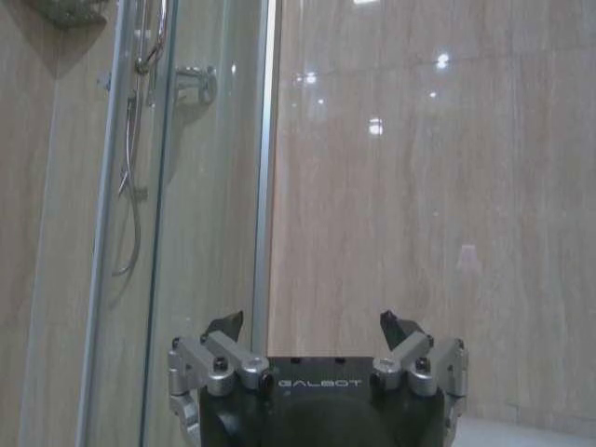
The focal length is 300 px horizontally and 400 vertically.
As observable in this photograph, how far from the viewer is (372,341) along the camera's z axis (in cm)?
69.4
